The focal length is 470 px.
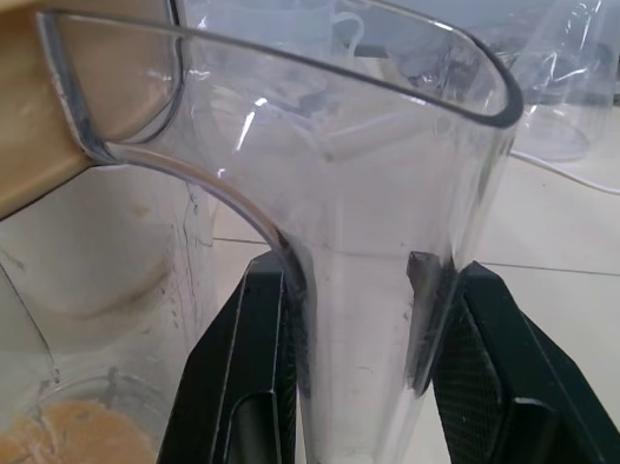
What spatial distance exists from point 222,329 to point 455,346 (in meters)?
0.037

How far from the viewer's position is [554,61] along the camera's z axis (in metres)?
0.405

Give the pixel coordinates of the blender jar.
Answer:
(382, 185)

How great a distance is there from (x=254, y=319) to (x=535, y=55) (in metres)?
0.422

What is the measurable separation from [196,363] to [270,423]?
0.013 m

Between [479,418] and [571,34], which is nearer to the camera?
[479,418]

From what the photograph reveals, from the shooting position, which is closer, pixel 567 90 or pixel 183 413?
pixel 183 413

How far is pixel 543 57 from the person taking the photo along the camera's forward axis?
0.403 meters

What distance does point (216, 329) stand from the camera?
0.219 feet

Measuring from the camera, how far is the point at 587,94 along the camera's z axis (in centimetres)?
42.4

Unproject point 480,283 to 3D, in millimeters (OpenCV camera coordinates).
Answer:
(27, 8, 77)

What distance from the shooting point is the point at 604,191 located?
14.49 inches

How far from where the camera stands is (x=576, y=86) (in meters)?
0.420

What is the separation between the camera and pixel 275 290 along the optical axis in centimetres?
7.2

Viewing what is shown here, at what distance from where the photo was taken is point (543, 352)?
2.67 inches

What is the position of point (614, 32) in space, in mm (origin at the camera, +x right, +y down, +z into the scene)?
(239, -157, 376)

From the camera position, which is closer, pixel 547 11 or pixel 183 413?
pixel 183 413
